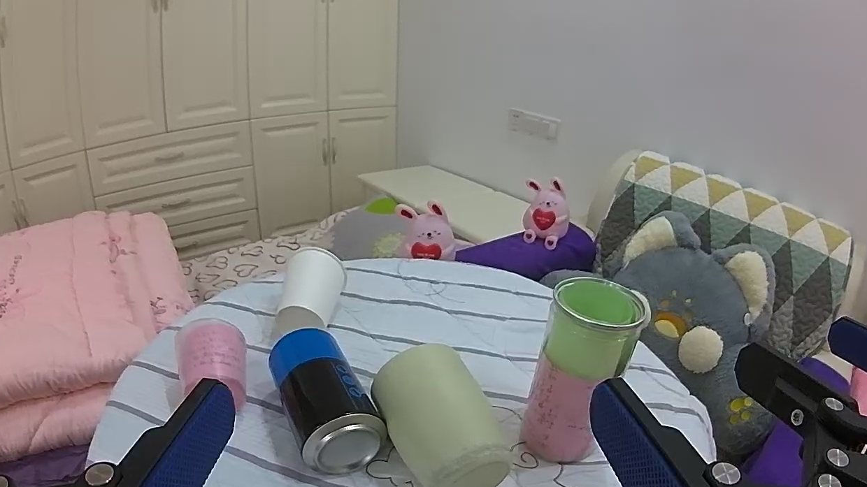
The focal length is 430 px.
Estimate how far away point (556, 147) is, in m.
1.424
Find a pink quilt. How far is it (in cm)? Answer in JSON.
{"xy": [102, 294], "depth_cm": 80.7}
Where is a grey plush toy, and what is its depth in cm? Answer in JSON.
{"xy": [712, 304], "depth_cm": 70.3}
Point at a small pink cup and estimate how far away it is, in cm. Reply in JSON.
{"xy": [210, 348], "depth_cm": 33.1}
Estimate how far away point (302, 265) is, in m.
0.449
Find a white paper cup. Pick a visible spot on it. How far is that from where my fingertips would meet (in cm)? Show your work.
Where the fingertips would meet: pixel (408, 370), depth: about 13.1 cm
White paper cup: pixel (315, 272), depth: about 44.5 cm
Ahead = object depth - fingertip depth = 44.5 - 13.1 = 31.4 cm
Right of the fingertips: about -9.8 cm
Down from the fingertips: about -1.9 cm
Distance = sqrt(ahead^2 + right^2 + down^2) = sqrt(31.4^2 + (-9.8)^2 + (-1.9)^2) = 32.9 cm
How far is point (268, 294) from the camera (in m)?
0.510
